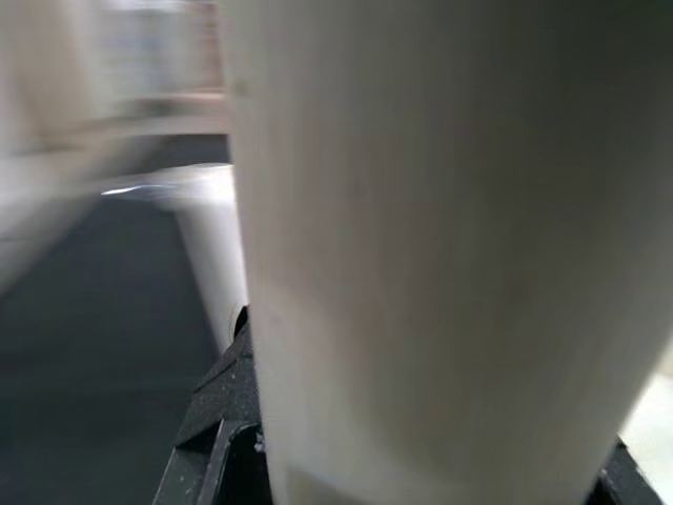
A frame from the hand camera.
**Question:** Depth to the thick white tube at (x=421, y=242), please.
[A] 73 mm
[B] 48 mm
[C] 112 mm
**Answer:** B

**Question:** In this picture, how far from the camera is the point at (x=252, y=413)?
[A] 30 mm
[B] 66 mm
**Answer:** B

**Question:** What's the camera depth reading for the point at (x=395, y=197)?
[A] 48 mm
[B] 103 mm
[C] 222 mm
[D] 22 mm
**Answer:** A

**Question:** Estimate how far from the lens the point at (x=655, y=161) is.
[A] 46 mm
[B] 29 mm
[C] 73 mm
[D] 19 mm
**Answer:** A

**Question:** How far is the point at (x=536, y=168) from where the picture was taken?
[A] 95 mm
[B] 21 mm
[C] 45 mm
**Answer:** C

